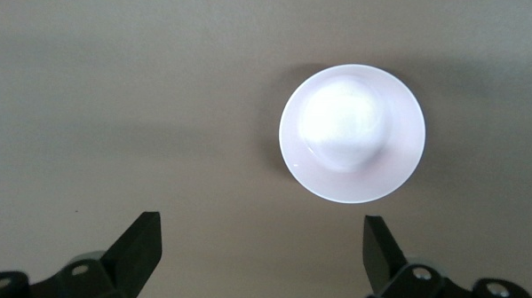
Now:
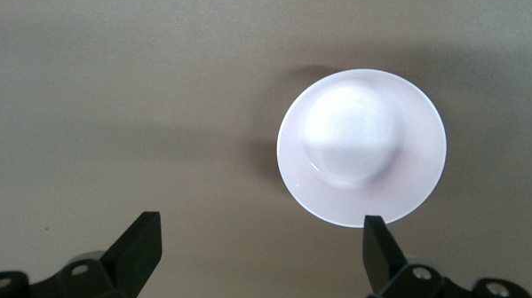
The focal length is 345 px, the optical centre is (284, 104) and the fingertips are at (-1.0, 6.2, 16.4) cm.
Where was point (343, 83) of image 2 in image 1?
[337, 78]
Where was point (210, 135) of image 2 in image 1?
[219, 127]
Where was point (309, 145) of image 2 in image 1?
[307, 133]
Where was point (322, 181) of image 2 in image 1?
[319, 164]
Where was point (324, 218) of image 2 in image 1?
[322, 195]
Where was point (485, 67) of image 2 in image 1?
[463, 68]
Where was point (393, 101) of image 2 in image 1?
[381, 94]
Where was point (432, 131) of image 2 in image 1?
[414, 121]
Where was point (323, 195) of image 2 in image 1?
[320, 176]
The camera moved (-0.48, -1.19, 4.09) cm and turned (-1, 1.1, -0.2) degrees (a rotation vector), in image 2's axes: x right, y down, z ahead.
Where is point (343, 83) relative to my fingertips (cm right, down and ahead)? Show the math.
Match in image 1: (337, 78)
Lens distortion: small
Without the rotation = (337, 78) rotated by (1, -1.1, 0.2) degrees = (330, 72)
Shift in x = 330 - 343 = -13 px
Pixels from centre = 330 - 284 = 46 px
Depth = (focal length × move right - pixels from centre × move ahead) / shift = (345 × (-0.48) - 46 × 4.09) / (-13) = (-165.6 - 188.14) / (-13) = -353.74 / (-13) = 27.2 cm
Right of the camera = (x - centre x) × depth / focal length = (343 - 284) × 27.2 / 345 = 4.7 cm
Down from the camera = (y - centre y) × depth / focal length = (83 - 104) × 27.2 / 345 = -1.7 cm
From the fingertips = (right, down, depth) - fingertips = (4.7, -1.7, 27.2) - (-1.0, 6.2, 16.4) = (5.7, -7.9, 10.8) cm
If I closed now, would that point be between the fingertips? no
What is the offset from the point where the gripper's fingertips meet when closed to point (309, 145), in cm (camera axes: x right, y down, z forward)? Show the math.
Match in image 1: (307, 133)
Lens distortion: small
Without the rotation = (307, 133) rotated by (1, -1.1, 0.2) degrees = (300, 127)
Shift in y = 127 - 145 = -18 px
Pixels from centre = 127 - 104 = 23 px
Depth = (focal length × move down - pixels from centre × move ahead) / shift = (345 × (-1.19) - 23 × 4.09) / (-18) = (-410.55 - 94.07) / (-18) = -504.62 / (-18) = 28.0 cm
Right of the camera = (x - centre x) × depth / focal length = (309 - 284) × 28.0 / 345 = 2.0 cm
Down from the camera = (y - centre y) × depth / focal length = (145 - 104) × 28.0 / 345 = 3.3 cm
From the fingertips = (right, down, depth) - fingertips = (2.0, 3.3, 28.0) - (-1.0, 6.2, 16.4) = (3.0, -2.9, 11.6) cm
If I closed now, would that point be between the fingertips? no
